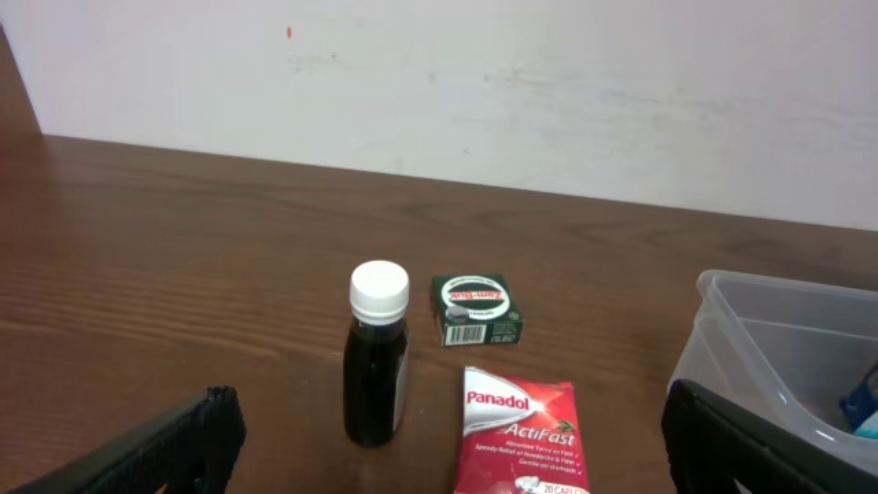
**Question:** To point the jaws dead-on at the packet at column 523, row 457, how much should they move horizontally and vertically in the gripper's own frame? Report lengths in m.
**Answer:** 0.043 meters to the right; 0.130 meters down

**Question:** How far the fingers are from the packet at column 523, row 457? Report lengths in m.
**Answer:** about 0.165 meters

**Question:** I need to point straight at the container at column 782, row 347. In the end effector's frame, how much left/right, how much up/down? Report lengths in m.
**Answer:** 0.241 meters to the right; 0.128 meters down

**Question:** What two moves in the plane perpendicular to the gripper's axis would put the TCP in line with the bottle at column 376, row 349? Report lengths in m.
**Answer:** 0.033 meters to the left; 0.075 meters down

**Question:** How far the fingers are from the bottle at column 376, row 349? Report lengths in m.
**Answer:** about 0.139 meters

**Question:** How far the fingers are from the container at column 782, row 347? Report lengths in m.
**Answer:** about 0.326 meters

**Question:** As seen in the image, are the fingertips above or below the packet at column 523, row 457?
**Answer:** above

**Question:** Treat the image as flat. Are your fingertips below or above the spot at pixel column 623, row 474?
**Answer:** above

